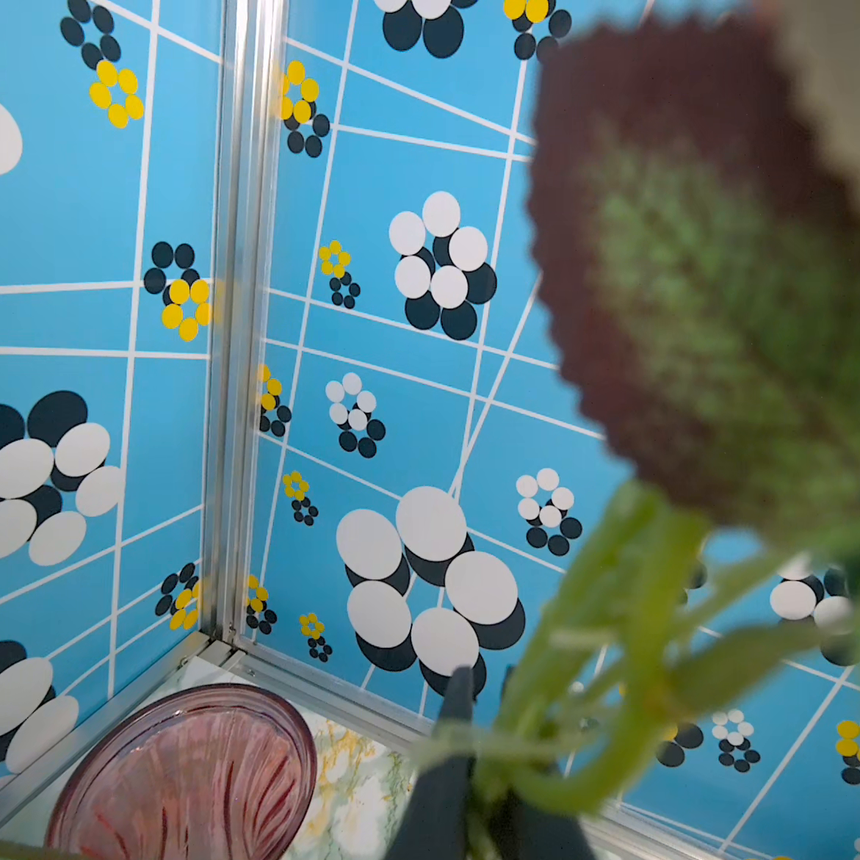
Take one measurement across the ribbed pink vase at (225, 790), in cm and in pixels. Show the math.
Actual size: about 9.9 cm
Edges: (94, 748), (303, 815)
Size in the image = sqrt((303 - 94)^2 + (815 - 748)^2) = 219 px
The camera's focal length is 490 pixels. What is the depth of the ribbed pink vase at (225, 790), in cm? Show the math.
Distance from the camera = focal length * actual size / size in the image = 490 * 9.9 / 219 = 22.2 cm
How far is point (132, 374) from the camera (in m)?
0.421
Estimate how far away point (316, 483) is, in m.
0.536
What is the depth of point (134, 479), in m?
0.455
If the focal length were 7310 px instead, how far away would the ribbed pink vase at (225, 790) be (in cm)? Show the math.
Distance from the camera = focal length * actual size / size in the image = 7310 * 9.9 / 219 = 330.5 cm
